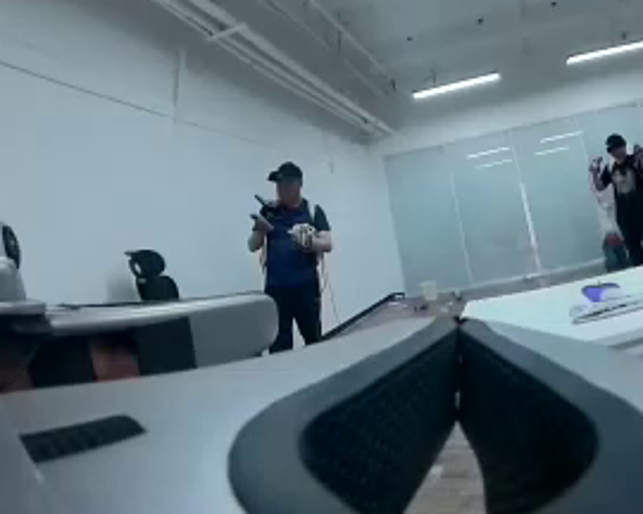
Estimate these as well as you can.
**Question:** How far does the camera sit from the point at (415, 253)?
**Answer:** 5.65 metres

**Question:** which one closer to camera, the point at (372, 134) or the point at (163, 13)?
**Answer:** the point at (163, 13)

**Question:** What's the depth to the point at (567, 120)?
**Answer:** 4.18 metres

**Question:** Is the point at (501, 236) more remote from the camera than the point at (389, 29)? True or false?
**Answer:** true

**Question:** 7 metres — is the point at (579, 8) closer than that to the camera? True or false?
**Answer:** true

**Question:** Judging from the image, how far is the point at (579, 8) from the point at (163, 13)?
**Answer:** 4.85 metres

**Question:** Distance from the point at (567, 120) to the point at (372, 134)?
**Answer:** 3.21 metres

